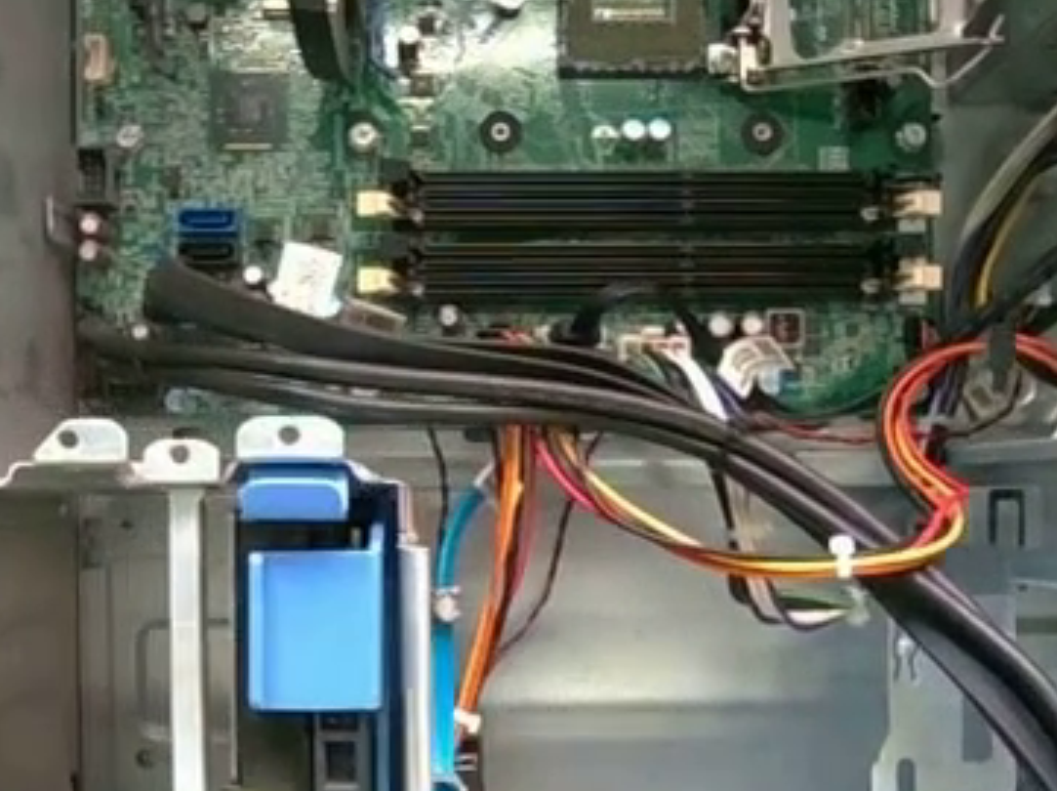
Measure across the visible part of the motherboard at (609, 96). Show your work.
Physical size ≈ 24.4 cm
Edges: (80, 85), (932, 104)
Size in pixels = √((932 − 80)² + (104 − 85)²) = 852 px
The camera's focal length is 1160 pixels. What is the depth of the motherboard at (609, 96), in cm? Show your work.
Distance from the camera = focal length × physical size ÷ size in pixels = 1160 × 24.4 ÷ 852 = 33.2 cm
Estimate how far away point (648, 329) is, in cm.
31.8
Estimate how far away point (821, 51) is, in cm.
32.9
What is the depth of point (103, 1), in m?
0.33
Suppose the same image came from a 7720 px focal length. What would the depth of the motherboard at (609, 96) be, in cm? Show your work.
Distance from the camera = focal length × physical size ÷ size in pixels = 7720 × 24.4 ÷ 852 = 221.1 cm
